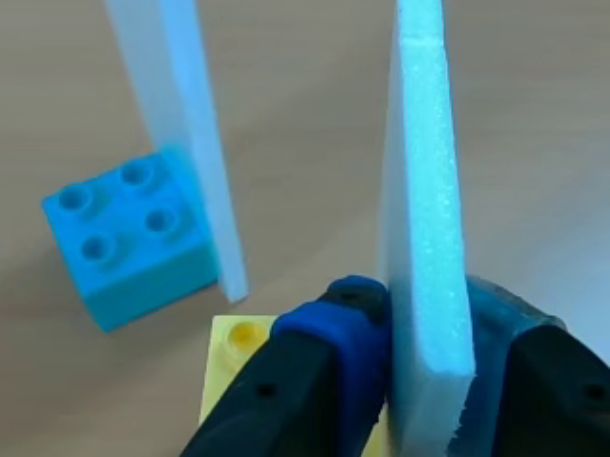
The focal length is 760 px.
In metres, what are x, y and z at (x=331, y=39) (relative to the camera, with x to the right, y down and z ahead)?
(0.009, -0.060, 0.245)

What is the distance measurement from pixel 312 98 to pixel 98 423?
4.46 inches

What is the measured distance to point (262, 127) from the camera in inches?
8.84

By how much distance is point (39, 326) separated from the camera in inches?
7.44

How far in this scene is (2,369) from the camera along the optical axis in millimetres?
183

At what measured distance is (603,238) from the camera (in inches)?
7.95

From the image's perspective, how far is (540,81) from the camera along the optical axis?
9.25 inches

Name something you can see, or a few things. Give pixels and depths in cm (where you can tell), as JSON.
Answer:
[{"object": "white leaf card", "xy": [423, 186], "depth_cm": 10.7}, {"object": "blue-based card", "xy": [142, 52]}]

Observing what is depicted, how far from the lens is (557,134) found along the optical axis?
22.2cm

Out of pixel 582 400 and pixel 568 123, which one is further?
pixel 568 123

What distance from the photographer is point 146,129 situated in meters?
0.225

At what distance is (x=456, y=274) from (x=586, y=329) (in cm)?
10.3

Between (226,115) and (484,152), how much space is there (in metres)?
0.077

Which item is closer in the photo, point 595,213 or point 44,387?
point 44,387

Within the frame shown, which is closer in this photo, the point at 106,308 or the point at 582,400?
the point at 582,400

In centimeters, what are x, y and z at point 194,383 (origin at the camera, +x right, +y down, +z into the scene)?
(-2.6, 3.7, 18.0)

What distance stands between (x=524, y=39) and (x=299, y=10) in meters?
0.074

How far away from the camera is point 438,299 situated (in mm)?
98
